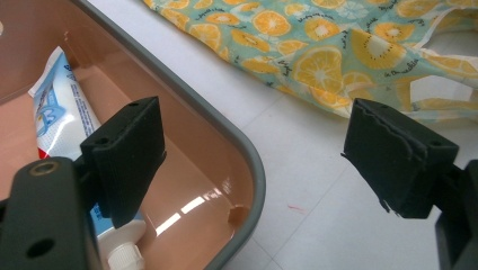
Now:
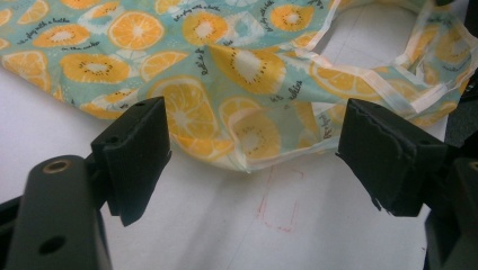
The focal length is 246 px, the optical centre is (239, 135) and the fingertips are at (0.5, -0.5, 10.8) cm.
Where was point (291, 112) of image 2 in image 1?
[391, 92]
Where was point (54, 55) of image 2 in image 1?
[225, 28]
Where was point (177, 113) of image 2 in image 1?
[318, 71]
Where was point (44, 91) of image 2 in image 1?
[212, 50]
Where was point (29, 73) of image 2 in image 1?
[208, 37]
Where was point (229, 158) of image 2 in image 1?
[346, 109]
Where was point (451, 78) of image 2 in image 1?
out of view
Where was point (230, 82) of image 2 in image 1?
[355, 59]
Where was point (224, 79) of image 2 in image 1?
[352, 56]
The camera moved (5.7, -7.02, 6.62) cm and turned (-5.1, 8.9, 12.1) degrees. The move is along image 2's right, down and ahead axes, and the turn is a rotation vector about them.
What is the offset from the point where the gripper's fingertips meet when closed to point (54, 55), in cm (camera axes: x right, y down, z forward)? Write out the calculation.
Same point in image 1: (225, 28)
Lens distortion: small
With the camera's turn undone = (225, 28) rotated by (5.1, -8.9, -12.1) degrees = (158, 7)
Disparity in x = 158 - 54 = 104 px
Pixels from centre = 158 - 239 = -81 px
Depth = (focal length · move right - pixels from centre · move ahead) / disparity = (246 · 5.7 - (-81) · 6.62) / 104 = (1402.2 - (-536.22)) / 104 = 1938.42 / 104 = 18.6 cm
Right of the camera = (x - centre x) · depth / focal length = (54 - 239) · 18.6 / 246 = -14.0 cm
Down from the camera = (y - centre y) · depth / focal length = (55 - 135) · 18.6 / 246 = -6.0 cm
Offset = (right, down, depth) - fingertips = (-14.0, -6.0, 18.6) - (0.5, -0.5, 10.8) = (-14.5, -5.5, 7.8) cm
Between the fingers? no
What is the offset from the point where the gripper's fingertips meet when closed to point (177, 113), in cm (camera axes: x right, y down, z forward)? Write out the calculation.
Same point in image 1: (318, 71)
Lens distortion: small
With the camera's turn undone = (318, 71) rotated by (5.1, -8.9, -12.1) degrees = (262, 38)
Disparity in x = 262 - 177 = 85 px
Pixels from centre = 262 - 239 = 23 px
Depth = (focal length · move right - pixels from centre · move ahead) / disparity = (246 · 5.7 - 23 · 6.62) / 85 = (1402.2 - 152.26) / 85 = 1249.94 / 85 = 14.7 cm
Right of the camera = (x - centre x) · depth / focal length = (177 - 239) · 14.7 / 246 = -3.7 cm
Down from the camera = (y - centre y) · depth / focal length = (113 - 135) · 14.7 / 246 = -1.3 cm
Offset = (right, down, depth) - fingertips = (-3.7, -1.3, 14.7) - (0.5, -0.5, 10.8) = (-4.2, -0.8, 3.9) cm
Between the fingers? no
